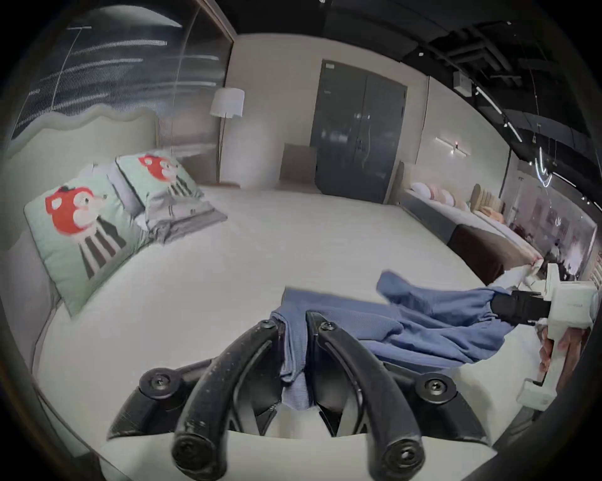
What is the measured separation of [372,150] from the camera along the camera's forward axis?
8.063ft

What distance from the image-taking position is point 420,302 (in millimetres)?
378

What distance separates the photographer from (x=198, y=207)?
2.393 ft

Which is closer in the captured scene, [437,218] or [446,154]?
[437,218]

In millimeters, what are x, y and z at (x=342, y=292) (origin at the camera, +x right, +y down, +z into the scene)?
(107, 136, 444)

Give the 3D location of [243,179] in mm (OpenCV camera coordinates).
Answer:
(-884, -938, 2542)

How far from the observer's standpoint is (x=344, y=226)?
2.656 ft

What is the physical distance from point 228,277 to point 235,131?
2.546 m

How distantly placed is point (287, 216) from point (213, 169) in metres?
1.953

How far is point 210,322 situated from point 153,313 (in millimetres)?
143

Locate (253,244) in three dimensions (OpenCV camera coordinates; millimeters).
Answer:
(-162, 15, 584)

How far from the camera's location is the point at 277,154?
95.18 inches

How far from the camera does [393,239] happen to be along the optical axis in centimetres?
76.2

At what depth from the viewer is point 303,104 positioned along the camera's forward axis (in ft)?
6.812

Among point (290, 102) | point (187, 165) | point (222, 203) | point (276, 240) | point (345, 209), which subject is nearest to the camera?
point (276, 240)

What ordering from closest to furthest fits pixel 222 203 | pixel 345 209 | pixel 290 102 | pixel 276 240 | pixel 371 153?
pixel 276 240 → pixel 222 203 → pixel 345 209 → pixel 290 102 → pixel 371 153

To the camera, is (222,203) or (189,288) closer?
(189,288)

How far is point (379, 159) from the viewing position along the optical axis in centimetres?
253.4

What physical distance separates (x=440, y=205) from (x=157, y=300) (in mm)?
2929

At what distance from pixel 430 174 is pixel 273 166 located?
8.801 ft

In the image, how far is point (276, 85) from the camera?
6.229 ft

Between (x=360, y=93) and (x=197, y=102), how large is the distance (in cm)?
224.3

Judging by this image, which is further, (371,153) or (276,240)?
(371,153)
